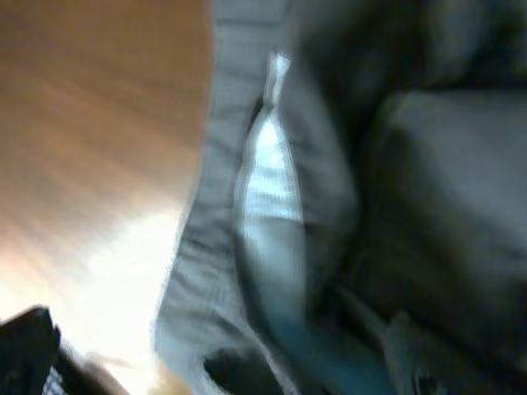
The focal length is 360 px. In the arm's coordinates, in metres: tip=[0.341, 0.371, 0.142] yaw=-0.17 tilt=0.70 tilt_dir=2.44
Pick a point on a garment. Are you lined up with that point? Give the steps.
Garment: at (439, 86)
Spot straight below the gripper: (367, 234)
Offset right in the image ~ 0.034 m
Offset up in the image ~ 0.083 m
Image right, in the arm's axes = (cos(yaw), sin(yaw)) = (cos(-0.17), sin(-0.17)) = (0.986, -0.169)
Image up, in the arm's axes = (-sin(yaw), cos(yaw)) = (0.169, 0.986)
Move = offset right * image right + offset up * image up = 0.034 * (0.986, -0.169) + 0.083 * (0.169, 0.986) = (0.048, 0.076) m
Goal = tip + move = (0.341, 0.371) + (0.048, 0.076) = (0.389, 0.447) m
Distance to move = sqrt(0.048**2 + 0.076**2) = 0.090 m
Lined up (within 0.02 m)? 0.090 >= 0.02, so no
